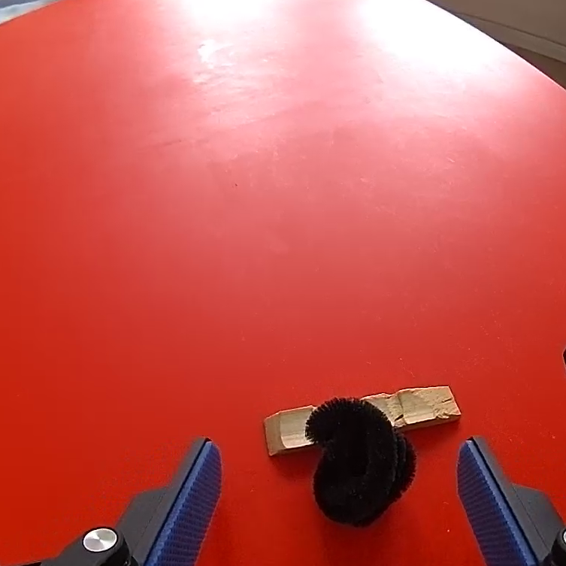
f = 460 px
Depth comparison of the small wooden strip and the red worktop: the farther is the red worktop.
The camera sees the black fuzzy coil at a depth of eleven centimetres.
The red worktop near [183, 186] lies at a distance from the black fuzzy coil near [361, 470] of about fifteen centimetres.
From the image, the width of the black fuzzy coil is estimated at three centimetres.
